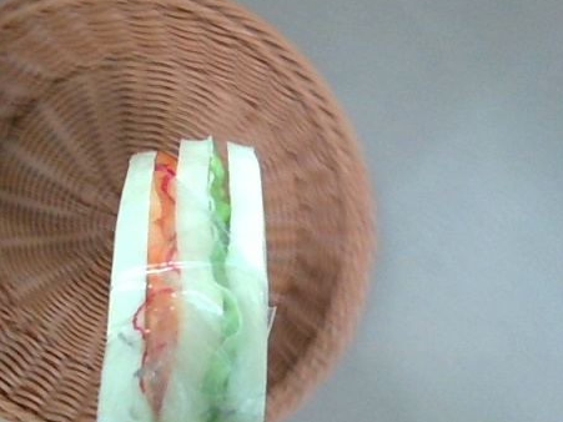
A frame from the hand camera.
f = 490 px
**Question:** How much further from the lens than the sandwich near x=185, y=343 is the point at x=165, y=171 in cm? Tell me briefly.
**Answer:** It's 3.1 centimeters farther away.

**Question:** Going by depth from the camera, is the point at x=66, y=350 the nearer one relative to the point at x=311, y=86? (Y/N)
**Answer:** N

**Question:** Which lies at a shorter distance from the camera: the point at x=333, y=333 or the point at x=146, y=271? Tell me briefly.
**Answer:** Closer: the point at x=146, y=271

**Question:** the depth at the point at x=73, y=91 in cm? Tell me briefly.
**Answer:** Around 31.0 centimeters.

**Question:** Is the point at x=44, y=80 more distant from the camera than 50 centimeters? (Y/N)
**Answer:** N

